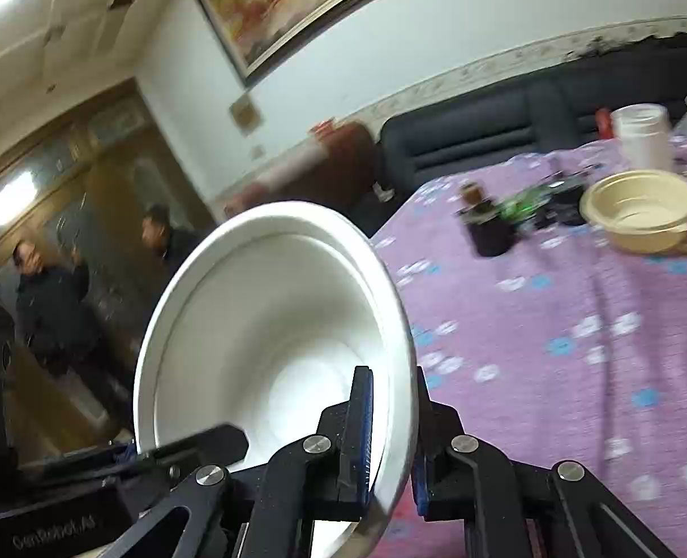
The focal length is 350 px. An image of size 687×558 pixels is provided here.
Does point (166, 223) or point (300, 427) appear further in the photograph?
point (166, 223)

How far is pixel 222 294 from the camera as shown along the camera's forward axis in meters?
0.17

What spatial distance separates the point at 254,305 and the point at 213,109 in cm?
298.8

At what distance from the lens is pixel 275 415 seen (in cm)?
15.5

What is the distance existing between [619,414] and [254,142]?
279.3 centimetres

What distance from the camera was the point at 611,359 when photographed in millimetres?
211

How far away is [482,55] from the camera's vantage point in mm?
1326

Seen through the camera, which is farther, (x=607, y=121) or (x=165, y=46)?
(x=165, y=46)

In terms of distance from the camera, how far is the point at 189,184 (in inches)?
125.86

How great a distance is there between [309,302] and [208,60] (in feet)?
9.53

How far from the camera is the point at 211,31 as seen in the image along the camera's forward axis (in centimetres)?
202.0

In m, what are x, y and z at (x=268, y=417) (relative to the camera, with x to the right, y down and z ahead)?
(-0.038, 0.067, 0.157)

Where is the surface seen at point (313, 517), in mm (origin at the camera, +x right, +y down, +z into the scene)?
(-8, 52, 63)

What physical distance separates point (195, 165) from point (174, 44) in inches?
49.78

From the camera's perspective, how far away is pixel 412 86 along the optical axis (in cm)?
163.8

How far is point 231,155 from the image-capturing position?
2791 mm

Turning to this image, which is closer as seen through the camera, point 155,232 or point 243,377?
point 243,377

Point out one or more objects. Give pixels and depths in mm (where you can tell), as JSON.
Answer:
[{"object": "clear plastic jar", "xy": [642, 135]}, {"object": "purple flowered tablecloth", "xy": [642, 347], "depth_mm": 198}, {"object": "white bowl", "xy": [274, 325], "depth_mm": 166}, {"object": "dark sofa", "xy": [529, 121], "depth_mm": 1189}]
